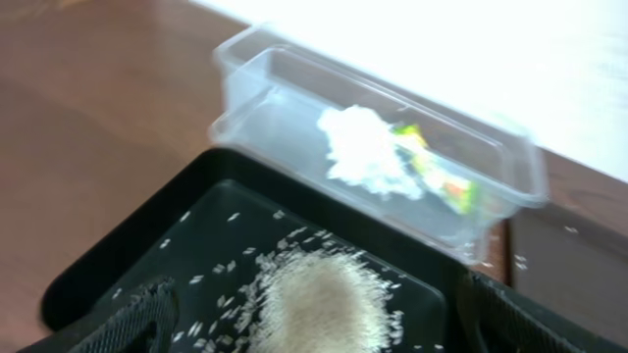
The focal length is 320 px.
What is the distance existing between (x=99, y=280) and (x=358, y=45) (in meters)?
0.498

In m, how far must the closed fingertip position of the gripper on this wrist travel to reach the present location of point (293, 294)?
0.178

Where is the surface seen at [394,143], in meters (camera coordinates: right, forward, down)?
(0.068, 0.275, -0.029)

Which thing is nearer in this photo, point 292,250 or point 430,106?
point 292,250

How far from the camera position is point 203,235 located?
27.8 centimetres

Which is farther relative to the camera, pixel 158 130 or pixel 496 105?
pixel 496 105

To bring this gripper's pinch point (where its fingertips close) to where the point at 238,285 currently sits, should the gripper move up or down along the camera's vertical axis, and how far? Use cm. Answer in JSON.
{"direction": "down", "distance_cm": 5.4}

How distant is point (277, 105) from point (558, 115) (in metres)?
0.466

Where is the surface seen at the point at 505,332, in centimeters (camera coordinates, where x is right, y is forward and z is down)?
(4.5, 7.4, 3.7)

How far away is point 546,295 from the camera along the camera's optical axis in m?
0.322

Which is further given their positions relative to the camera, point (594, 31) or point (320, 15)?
point (320, 15)

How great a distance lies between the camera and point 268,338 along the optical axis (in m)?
0.234

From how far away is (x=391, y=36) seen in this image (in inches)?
20.54

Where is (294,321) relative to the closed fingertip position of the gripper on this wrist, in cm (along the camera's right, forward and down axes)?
(-1.6, 15.2, 7.8)

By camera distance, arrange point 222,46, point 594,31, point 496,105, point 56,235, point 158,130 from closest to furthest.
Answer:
point 56,235, point 222,46, point 158,130, point 594,31, point 496,105

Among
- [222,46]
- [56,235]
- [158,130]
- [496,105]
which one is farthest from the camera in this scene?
[496,105]

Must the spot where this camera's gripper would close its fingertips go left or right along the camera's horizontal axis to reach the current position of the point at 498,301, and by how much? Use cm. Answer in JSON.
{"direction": "right", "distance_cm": 4.5}

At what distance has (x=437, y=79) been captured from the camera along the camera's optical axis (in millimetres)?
536

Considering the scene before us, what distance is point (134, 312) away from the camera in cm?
7.3

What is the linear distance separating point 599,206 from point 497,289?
0.526 metres

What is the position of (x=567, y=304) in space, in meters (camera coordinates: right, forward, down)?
(0.256, 0.321, 0.130)

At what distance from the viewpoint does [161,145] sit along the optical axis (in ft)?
1.119

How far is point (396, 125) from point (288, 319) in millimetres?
252

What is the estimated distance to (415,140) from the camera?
15.08 inches

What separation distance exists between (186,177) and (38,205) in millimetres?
124

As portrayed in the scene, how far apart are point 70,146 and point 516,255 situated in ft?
1.579

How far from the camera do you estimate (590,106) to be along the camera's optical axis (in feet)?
1.570
